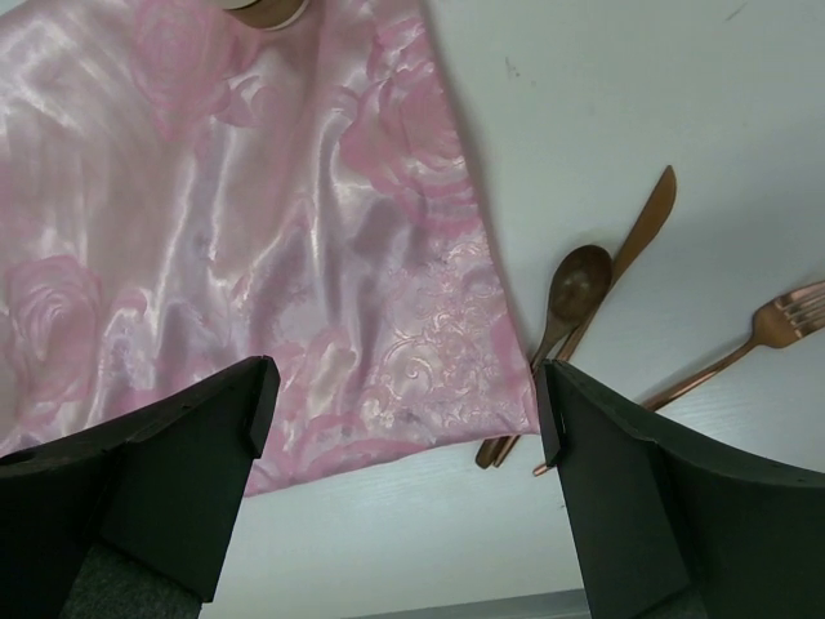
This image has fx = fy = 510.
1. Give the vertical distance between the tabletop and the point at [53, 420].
around 3.0 cm
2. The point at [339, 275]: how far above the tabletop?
around 1.7 cm
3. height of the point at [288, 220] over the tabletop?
around 2.6 cm
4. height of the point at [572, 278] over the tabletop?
around 1.7 cm
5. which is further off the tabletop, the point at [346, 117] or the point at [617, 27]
the point at [346, 117]
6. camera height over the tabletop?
around 32.3 cm
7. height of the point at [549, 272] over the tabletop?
around 0.0 cm
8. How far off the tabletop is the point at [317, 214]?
around 2.7 cm
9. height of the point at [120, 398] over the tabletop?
around 2.1 cm
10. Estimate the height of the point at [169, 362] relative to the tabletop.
around 1.6 cm
